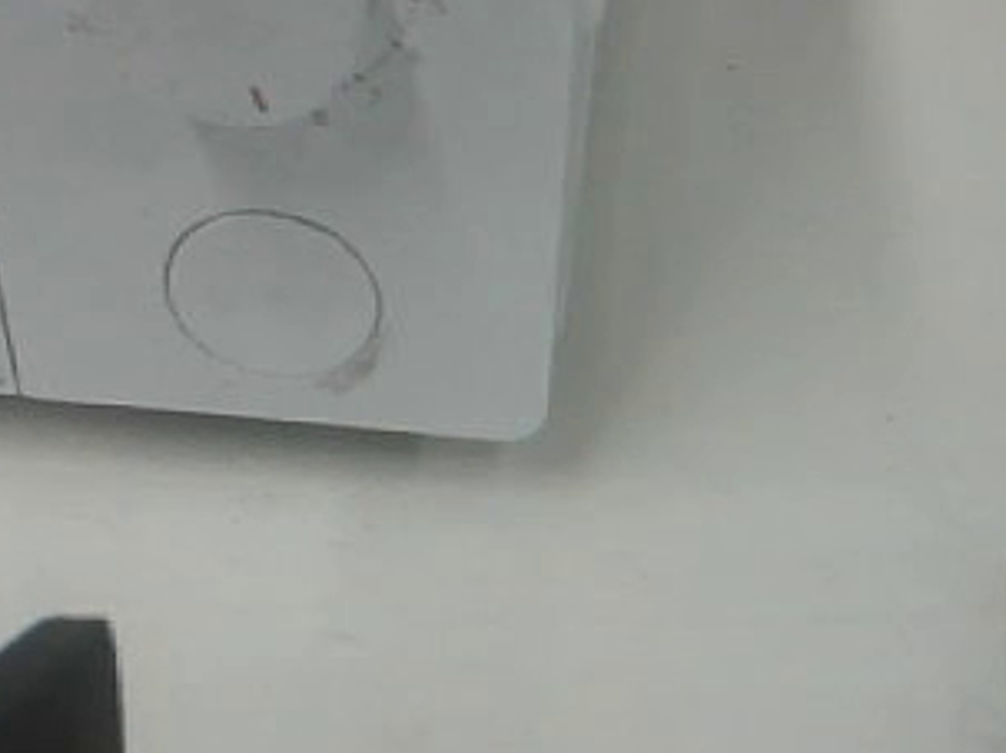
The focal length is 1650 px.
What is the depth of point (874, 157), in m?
0.407
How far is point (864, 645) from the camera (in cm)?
28.5
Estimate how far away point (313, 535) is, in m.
0.294
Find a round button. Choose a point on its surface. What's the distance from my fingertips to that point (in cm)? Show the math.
Where the fingertips would meet: pixel (598, 732), depth ≈ 12.0 cm
Round button: pixel (273, 296), depth ≈ 27.5 cm
Forward = object depth - fingertip depth = 27.5 - 12.0 = 15.5 cm
Right of the fingertips ≈ -5.4 cm
Down from the fingertips ≈ -3.2 cm
Total distance = √(forward² + right² + down²) = √(15.5² + (-5.4)² + (-3.2)²) = 16.7 cm
